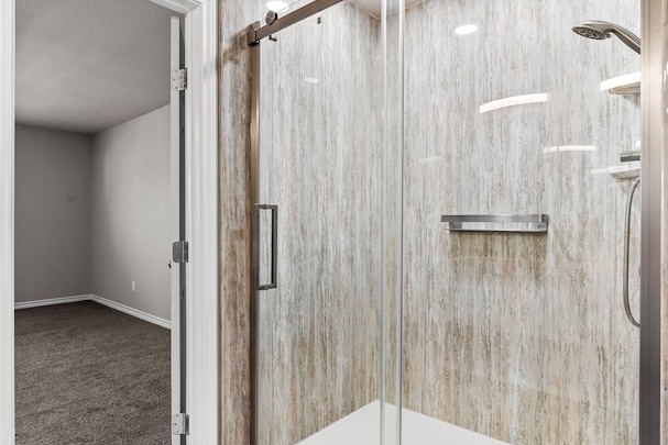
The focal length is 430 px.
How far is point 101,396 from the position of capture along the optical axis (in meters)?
2.89

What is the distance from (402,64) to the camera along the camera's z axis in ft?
5.22

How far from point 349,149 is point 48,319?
502 cm

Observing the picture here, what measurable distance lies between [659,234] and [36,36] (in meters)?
3.81

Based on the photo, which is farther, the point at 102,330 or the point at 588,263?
the point at 102,330

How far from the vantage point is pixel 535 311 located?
1605mm

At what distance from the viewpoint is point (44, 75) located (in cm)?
389

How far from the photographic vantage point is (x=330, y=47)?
1.77 m

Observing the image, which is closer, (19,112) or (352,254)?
(352,254)

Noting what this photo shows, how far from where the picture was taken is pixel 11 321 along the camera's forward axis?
1289mm

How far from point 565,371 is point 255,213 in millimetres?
1378

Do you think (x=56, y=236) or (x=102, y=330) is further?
(x=56, y=236)

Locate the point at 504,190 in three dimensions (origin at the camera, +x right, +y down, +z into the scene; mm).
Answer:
(669, -125, 1669)

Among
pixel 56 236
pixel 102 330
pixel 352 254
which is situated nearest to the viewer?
pixel 352 254

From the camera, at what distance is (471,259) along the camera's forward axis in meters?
1.77

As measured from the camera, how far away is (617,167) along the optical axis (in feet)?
4.39

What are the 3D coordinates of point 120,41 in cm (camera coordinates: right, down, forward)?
(-158, -135, 316)

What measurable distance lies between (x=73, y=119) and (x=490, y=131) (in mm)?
5530

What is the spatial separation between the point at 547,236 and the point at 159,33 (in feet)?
9.48

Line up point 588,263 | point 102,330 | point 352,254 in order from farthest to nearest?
point 102,330 > point 352,254 > point 588,263

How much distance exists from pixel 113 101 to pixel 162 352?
9.19 ft

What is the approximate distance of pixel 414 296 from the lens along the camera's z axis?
5.70ft

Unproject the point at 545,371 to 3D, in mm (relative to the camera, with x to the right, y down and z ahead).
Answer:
(796, 564, 1597)
